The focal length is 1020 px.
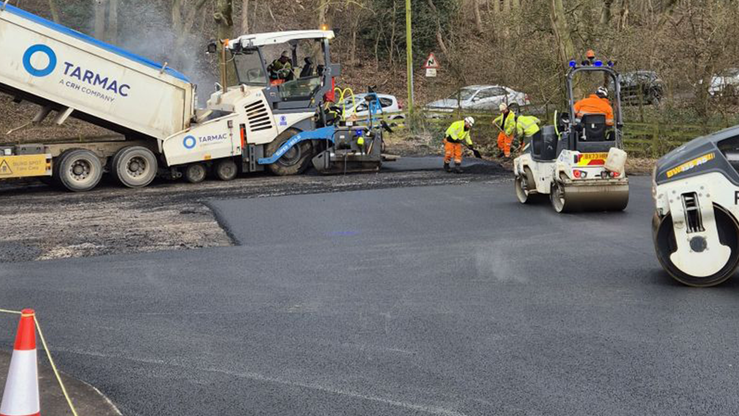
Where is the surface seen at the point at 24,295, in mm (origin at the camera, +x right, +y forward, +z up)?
(-2983, 8850, -760)

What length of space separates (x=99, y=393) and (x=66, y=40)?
13.1 m

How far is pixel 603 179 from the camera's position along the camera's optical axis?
43.8 ft

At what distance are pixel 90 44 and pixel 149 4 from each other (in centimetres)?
2912

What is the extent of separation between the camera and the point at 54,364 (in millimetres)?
6475

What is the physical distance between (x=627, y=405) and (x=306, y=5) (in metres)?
45.3

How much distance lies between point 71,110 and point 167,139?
1747 mm

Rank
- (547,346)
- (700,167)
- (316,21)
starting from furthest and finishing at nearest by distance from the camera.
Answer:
(316,21) > (700,167) > (547,346)

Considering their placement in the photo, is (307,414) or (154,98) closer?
(307,414)

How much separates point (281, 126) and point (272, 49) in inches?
59.5

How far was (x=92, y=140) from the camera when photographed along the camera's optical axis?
19.0 metres

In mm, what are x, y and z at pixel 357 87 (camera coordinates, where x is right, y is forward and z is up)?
(-496, 41274, 4871)

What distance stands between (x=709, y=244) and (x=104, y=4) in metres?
32.1

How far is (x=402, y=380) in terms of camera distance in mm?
5994

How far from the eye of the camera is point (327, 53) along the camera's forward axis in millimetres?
20232

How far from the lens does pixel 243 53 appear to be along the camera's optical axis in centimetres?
1973

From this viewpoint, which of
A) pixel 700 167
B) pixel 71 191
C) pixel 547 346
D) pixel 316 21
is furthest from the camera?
pixel 316 21

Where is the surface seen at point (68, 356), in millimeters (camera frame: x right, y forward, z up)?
(-1971, 6702, -971)

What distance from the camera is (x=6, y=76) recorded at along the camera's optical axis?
56.7 ft

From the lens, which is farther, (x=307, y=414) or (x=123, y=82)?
(x=123, y=82)

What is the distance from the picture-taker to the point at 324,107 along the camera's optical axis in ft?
67.0

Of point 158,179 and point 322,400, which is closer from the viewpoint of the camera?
point 322,400

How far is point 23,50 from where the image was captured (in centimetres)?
1732
